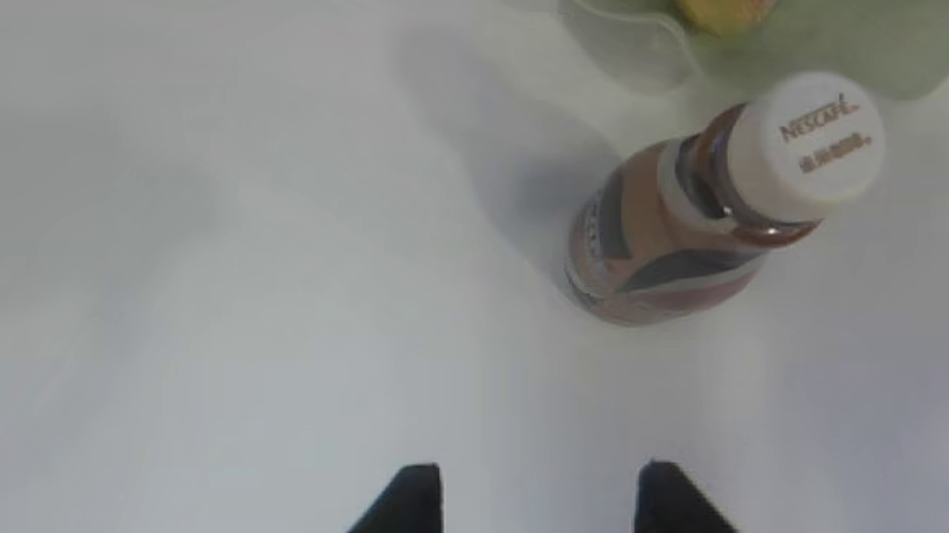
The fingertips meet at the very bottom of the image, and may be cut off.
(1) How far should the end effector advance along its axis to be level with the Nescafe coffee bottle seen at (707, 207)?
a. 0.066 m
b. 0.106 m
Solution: b
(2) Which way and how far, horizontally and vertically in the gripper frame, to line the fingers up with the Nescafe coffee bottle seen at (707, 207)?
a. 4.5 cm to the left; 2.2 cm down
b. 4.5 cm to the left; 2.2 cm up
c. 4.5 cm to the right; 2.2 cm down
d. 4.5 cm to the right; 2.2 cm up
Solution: d
